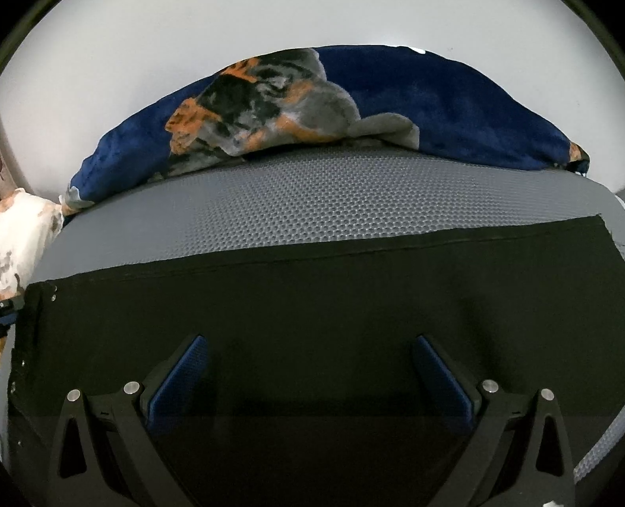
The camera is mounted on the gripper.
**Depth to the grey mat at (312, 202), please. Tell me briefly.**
About 19.7 cm from the camera.

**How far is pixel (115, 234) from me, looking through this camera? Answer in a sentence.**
It's 22.8 cm away.

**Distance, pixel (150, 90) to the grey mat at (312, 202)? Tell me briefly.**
Around 34.9 cm.

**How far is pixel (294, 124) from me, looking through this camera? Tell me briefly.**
Maybe 22.0 cm.

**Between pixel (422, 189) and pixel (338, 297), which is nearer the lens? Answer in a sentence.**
The nearer one is pixel (338, 297).

